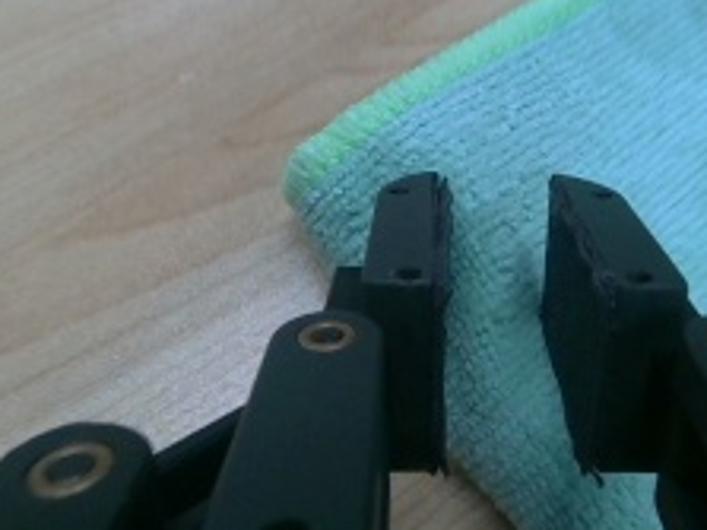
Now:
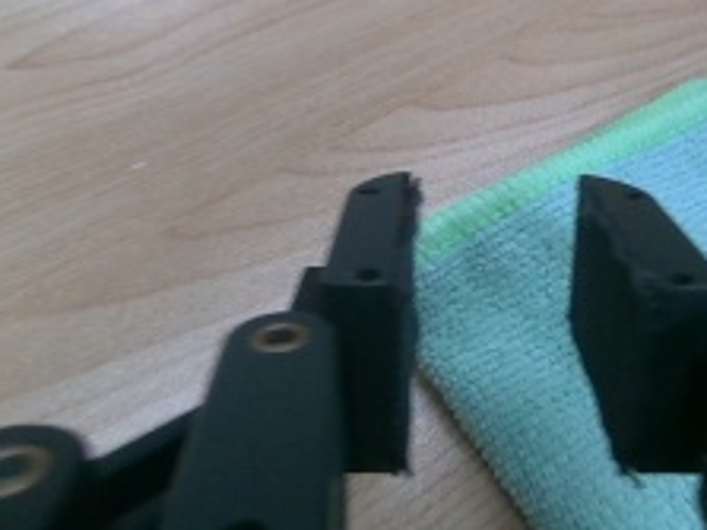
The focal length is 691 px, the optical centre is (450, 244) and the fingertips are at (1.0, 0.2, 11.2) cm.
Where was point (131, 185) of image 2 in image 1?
[180, 98]
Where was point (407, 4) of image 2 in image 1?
out of view
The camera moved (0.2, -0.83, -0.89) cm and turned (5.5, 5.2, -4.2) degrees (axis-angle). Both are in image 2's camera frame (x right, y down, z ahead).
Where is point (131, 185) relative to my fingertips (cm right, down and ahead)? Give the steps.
Same point in image 1: (180, 98)
Lens distortion: small
Without the rotation = (180, 98) rotated by (-5.5, -5.2, 4.2) degrees = (120, 140)
Shift in y = 140 - 185 = -45 px
Pixels from centre = 140 - 244 = -104 px
Depth = (focal length * move down - pixels from centre * move ahead) / shift = (691 * (-0.83) - (-104) * (-0.89)) / (-45) = (-573.53 - 92.56) / (-45) = -666.09 / (-45) = 14.8 cm
Right of the camera = (x - centre x) * depth / focal length = (131 - 450) * 14.8 / 691 = -6.8 cm
Down from the camera = (y - centre y) * depth / focal length = (185 - 244) * 14.8 / 691 = -1.3 cm
From the fingertips = (right, down, depth) - fingertips = (-6.8, -1.3, 14.8) - (1.0, 0.2, 11.2) = (-7.8, -1.5, 3.6) cm
Would closing now pinch that exact spot? no
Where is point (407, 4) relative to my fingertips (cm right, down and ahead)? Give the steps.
Same point in image 1: out of view, so can't triangulate
Depth by eye: about 18.0 cm
Right of the camera = (x - centre x) * depth / focal length = (407 - 450) * 18.0 / 691 = -1.1 cm
Down from the camera = (y - centre y) * depth / focal length = (4 - 244) * 18.0 / 691 = -6.3 cm
From the fingertips = (right, down, depth) - fingertips = (-1.1, -6.3, 18.0) - (1.0, 0.2, 11.2) = (-2.1, -6.5, 6.8) cm
Would closing now pinch that exact spot? no
